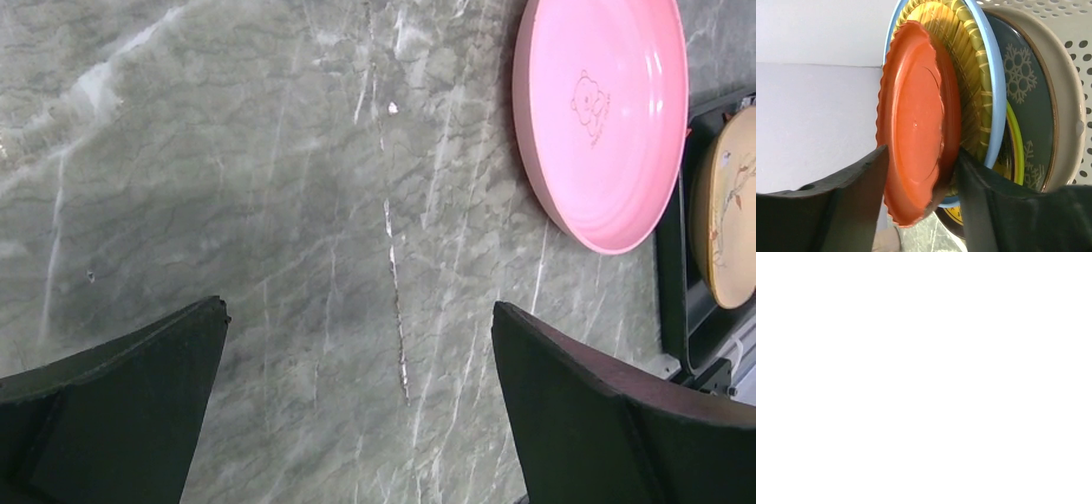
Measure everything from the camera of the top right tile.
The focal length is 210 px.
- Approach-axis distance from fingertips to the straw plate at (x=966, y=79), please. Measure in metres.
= 0.021
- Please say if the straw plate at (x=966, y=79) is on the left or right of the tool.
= right
